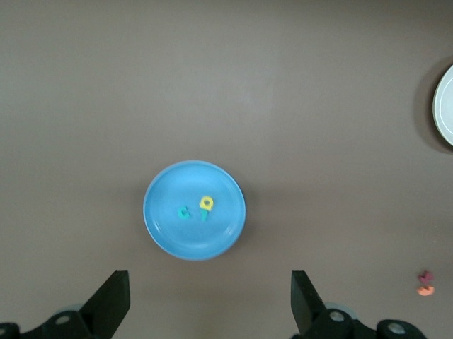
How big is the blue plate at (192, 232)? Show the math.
Real span ≈ 19.8 cm
Opposite edges: (144, 210), (245, 210)
Span in the image = 245 - 144 = 101 px
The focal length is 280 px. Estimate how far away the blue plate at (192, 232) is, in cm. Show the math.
Depth = focal length × real span / span in the image = 280 × 19.8 / 101 = 54.9 cm
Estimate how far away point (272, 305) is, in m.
0.591
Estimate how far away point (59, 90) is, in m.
0.520
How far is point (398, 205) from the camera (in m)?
0.567
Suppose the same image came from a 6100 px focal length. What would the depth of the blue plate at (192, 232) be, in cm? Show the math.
Depth = focal length × real span / span in the image = 6100 × 19.8 / 101 = 1195.8 cm
